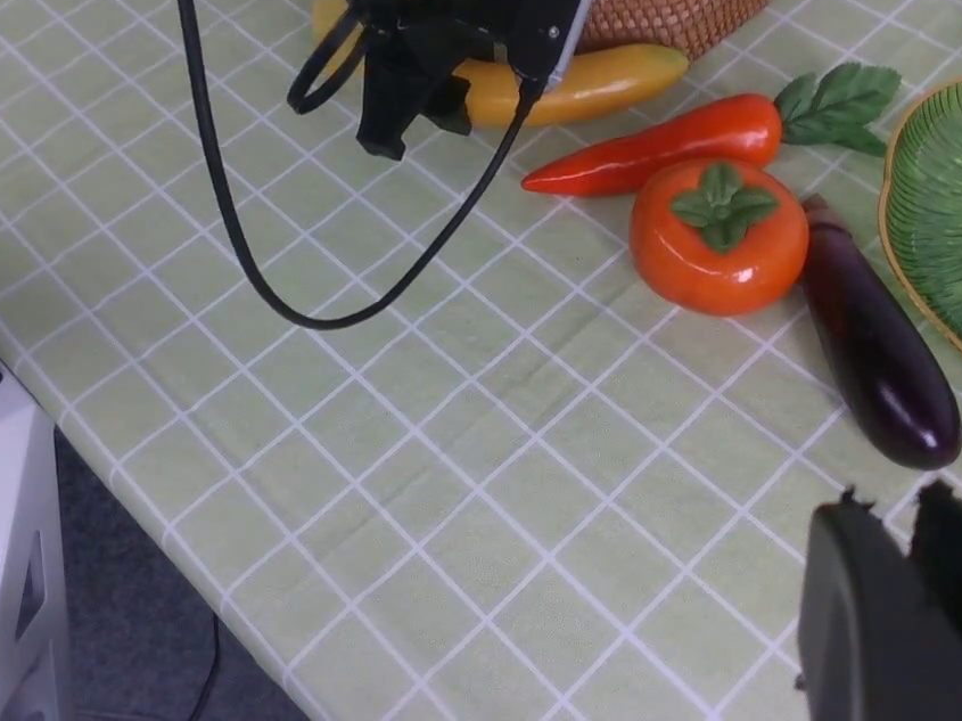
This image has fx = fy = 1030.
Estimate depth: the eggplant at (874, 345). Give it in mm. Roughly is fine.
479 mm.
Judging by the image, how wide do you think the eggplant at (874, 345) is? Give it in mm. Roughly is fine.
41 mm.
What would the eggplant at (874, 345) measure tip to tip? Give it in mm. Roughly is fine.
137 mm.
